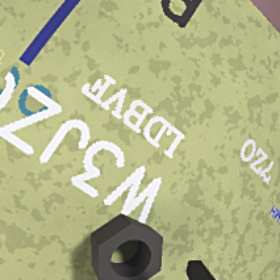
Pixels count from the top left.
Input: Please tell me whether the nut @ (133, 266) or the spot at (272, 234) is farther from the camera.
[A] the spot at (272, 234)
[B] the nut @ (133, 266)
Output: [A]
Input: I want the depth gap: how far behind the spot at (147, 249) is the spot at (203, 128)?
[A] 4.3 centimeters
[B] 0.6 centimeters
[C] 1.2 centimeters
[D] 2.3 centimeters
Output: [D]
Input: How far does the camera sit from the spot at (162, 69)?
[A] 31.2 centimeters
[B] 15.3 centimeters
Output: [B]
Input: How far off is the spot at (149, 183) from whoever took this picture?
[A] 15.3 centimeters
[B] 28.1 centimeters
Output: [A]
